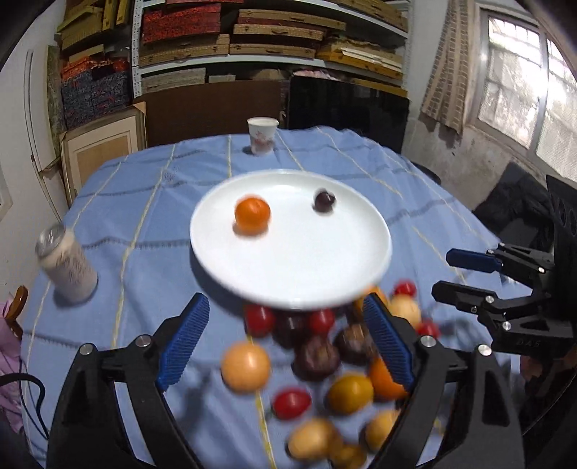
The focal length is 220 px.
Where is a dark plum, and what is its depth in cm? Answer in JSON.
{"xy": [324, 200], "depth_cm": 32.8}
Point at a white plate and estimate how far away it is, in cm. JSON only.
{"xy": [307, 260], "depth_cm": 26.6}
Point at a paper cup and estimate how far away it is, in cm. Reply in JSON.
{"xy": [262, 136], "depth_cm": 47.4}
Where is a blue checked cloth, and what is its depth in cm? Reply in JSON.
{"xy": [144, 231], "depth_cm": 28.8}
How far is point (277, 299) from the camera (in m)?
0.19
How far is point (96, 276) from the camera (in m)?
0.21
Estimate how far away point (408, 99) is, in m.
1.28
